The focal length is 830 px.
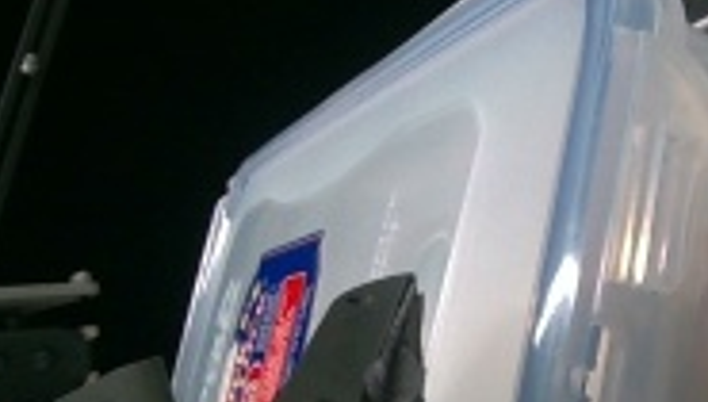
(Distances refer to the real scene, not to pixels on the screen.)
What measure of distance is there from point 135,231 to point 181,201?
0.241 ft

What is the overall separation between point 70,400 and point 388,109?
0.145 metres

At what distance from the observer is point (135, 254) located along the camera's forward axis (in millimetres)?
1167

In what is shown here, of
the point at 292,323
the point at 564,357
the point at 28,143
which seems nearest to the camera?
the point at 564,357

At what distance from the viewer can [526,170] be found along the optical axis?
0.296 feet

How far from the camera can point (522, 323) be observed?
0.270 feet

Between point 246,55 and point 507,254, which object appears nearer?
point 507,254

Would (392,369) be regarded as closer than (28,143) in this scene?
Yes

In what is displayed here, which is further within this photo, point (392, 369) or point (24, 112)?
point (24, 112)

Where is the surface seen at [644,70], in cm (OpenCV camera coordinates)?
(2.9, -1.3, 8.1)

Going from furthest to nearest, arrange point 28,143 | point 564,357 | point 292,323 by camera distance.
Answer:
point 28,143 > point 292,323 > point 564,357

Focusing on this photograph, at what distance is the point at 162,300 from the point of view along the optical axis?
1.170 meters

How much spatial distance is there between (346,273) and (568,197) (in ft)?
0.258

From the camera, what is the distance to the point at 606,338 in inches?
2.93

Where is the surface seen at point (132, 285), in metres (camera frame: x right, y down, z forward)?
(-0.284, 0.114, 1.159)

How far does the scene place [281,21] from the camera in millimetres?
1306

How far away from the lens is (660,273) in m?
0.076

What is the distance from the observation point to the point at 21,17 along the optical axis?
45.81 inches

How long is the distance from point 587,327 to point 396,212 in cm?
6.0

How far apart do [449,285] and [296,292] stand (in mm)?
84

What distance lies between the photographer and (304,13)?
52.14 inches

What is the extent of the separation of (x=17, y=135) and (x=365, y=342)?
1126mm

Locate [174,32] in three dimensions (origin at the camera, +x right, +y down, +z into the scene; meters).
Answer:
(-0.236, -0.226, 1.235)
